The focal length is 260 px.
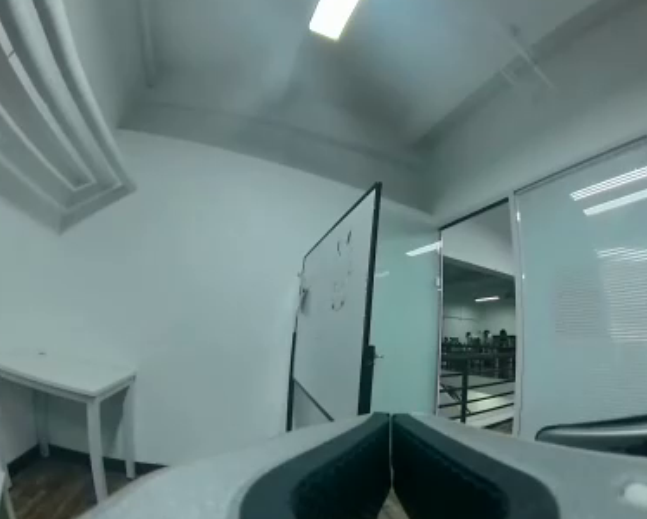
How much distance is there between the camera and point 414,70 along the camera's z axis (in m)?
2.067

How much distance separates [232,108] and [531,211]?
276.9 cm

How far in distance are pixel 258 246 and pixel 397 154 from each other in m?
1.863

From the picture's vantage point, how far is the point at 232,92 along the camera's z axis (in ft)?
7.893

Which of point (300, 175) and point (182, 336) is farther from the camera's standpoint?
point (300, 175)

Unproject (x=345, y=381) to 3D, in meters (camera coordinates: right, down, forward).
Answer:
(0.061, 0.412, 0.828)

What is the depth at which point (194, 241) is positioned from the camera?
1.954 metres

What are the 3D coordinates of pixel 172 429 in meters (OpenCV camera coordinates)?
(-1.142, 1.156, 1.596)

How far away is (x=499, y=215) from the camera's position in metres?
2.123

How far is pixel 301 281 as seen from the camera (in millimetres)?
2014

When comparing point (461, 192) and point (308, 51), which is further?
point (461, 192)

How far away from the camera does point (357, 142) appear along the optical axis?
268.6 cm

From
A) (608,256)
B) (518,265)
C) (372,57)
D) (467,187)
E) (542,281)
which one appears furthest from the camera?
(467,187)

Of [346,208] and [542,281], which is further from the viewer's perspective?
[346,208]

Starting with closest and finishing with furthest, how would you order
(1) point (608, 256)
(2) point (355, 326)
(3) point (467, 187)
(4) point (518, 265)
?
(2) point (355, 326)
(1) point (608, 256)
(4) point (518, 265)
(3) point (467, 187)

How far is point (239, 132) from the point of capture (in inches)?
92.03

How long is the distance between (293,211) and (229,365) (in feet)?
4.250

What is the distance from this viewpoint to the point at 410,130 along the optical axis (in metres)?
2.798

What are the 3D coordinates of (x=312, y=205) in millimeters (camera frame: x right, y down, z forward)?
(-103, -471, 2297)

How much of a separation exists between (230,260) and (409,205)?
71.77 inches

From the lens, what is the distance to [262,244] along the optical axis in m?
2.090

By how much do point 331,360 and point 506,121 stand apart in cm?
263.2

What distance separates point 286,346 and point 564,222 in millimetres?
2243
